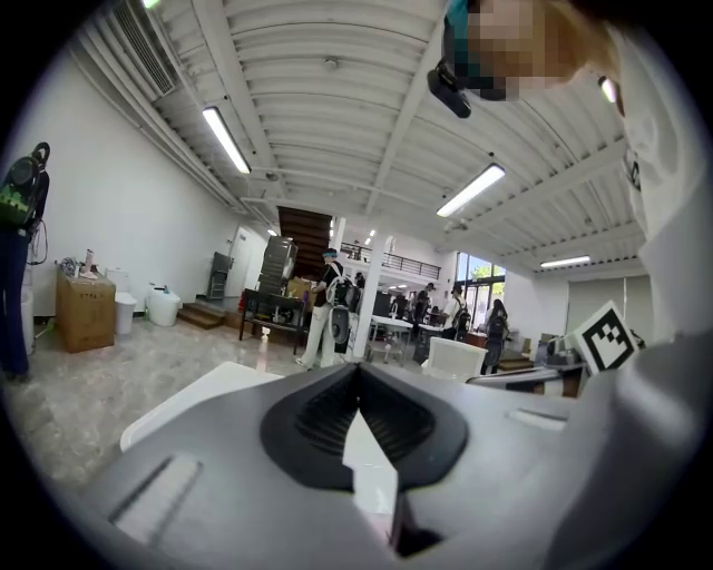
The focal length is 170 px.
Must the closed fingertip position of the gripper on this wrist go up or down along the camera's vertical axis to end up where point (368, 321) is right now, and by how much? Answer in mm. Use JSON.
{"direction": "down", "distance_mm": 659}

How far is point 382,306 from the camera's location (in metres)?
3.388

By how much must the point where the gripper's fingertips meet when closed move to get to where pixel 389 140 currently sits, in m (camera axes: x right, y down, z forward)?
(0.316, -1.677, 1.451)

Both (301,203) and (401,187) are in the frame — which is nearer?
(401,187)

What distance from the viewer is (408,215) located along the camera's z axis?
3.136 meters

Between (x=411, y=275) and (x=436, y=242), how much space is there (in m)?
1.203

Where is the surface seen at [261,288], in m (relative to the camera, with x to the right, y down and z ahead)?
(-1.919, 0.119, 2.952)

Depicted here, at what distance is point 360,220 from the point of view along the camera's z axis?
10.653 ft

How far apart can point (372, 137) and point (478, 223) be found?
228.2cm

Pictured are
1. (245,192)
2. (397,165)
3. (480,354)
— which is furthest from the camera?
(245,192)

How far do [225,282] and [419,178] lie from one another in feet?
15.111

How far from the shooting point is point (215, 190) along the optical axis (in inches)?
97.07

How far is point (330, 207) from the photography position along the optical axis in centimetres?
300.4

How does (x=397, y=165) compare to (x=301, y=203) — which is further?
(x=301, y=203)

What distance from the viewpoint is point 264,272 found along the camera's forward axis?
3029mm

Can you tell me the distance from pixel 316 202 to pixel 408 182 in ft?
5.644

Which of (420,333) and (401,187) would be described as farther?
(420,333)

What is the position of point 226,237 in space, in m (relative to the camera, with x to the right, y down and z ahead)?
(-3.299, -1.112, 3.406)

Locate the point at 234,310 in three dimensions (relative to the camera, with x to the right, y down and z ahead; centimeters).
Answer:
(-266.2, 57.8, 302.3)

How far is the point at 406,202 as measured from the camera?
2.710 meters

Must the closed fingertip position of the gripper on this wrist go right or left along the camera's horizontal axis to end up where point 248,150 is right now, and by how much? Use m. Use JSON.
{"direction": "left", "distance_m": 1.672}

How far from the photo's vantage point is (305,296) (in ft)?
9.270

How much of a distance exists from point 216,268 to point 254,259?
1.459 meters

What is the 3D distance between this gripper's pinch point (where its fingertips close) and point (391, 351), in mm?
3094

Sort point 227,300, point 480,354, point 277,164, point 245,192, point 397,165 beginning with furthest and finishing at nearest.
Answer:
point 227,300 → point 245,192 → point 277,164 → point 397,165 → point 480,354

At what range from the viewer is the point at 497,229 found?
2655mm

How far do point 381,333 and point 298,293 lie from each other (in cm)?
183.5
